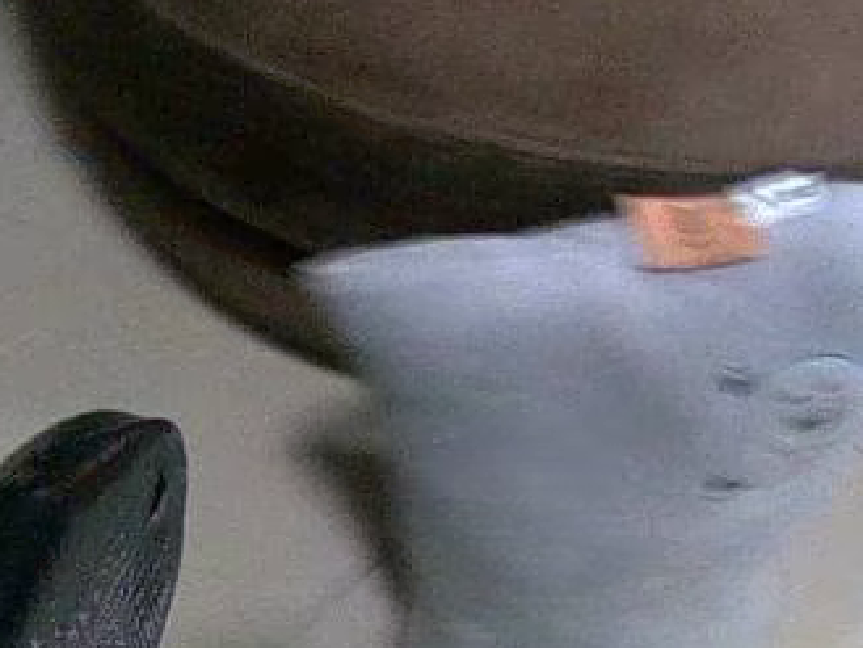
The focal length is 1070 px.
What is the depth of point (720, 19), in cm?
46.3
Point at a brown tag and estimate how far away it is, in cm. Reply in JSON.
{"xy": [691, 232], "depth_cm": 44.8}
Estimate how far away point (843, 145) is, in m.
0.486
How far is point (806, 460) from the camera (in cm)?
48.6
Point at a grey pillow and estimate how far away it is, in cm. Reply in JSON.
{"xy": [615, 434], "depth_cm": 44.8}
